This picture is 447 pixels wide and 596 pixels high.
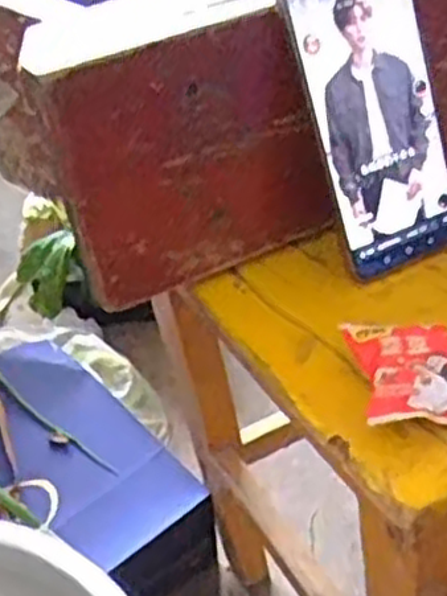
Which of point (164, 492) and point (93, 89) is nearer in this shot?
point (93, 89)

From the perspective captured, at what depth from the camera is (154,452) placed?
2.874 feet

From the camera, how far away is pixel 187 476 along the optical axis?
86.8 cm

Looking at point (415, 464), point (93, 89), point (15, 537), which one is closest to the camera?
point (415, 464)

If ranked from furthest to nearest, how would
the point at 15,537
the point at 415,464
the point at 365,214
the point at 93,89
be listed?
the point at 15,537 → the point at 365,214 → the point at 93,89 → the point at 415,464

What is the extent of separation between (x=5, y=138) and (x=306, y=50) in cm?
26.0

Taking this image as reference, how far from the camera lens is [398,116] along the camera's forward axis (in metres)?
0.48

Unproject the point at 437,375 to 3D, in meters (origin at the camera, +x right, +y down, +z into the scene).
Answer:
(0.097, 0.035, 0.390)

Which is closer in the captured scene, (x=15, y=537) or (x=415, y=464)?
(x=415, y=464)

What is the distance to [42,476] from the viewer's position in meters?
0.87

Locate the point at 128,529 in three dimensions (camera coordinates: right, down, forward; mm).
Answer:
(-91, 223, 842)

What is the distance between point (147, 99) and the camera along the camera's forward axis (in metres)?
0.44

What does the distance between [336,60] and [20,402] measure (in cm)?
58.3

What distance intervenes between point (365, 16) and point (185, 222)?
0.14 m

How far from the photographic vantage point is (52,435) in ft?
2.94

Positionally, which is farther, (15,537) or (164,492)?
(164,492)

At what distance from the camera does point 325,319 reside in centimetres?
46.1

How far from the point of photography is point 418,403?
0.38 m

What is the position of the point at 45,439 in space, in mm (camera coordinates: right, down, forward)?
(-177, 142, 890)

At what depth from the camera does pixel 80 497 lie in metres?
0.86

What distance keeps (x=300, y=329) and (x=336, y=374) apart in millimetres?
38

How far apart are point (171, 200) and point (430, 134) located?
0.486 feet

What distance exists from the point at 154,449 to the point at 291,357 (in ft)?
1.51
